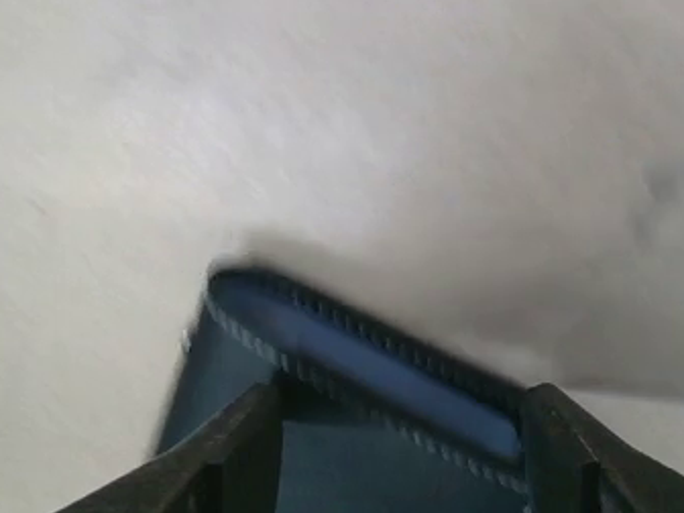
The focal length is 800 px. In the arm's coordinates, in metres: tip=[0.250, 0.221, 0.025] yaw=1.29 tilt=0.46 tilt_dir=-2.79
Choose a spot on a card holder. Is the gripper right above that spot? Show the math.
Card holder: at (402, 497)
Going straight down, the gripper lands at: (402, 401)
Gap right in the image ≈ 0.002 m
Gap up in the image ≈ -0.020 m
Image right, in the arm's axes = (cos(yaw), sin(yaw)) = (cos(1.29), sin(1.29)) = (0.277, 0.961)
Image up, in the arm's axes = (-sin(yaw), cos(yaw)) = (-0.961, 0.277)
Move = gap right × image right + gap up × image up = 0.002 × (0.277, 0.961) + (-0.020) × (-0.961, 0.277) = (0.020, -0.004) m
Target = tip + move = (0.250, 0.221) + (0.020, -0.004) = (0.270, 0.217) m
Length of the move = √(0.020² + (-0.004)²) = 0.02040 m
Lined up (within 0.02 m)? 0.02040 ≥ 0.02, so no
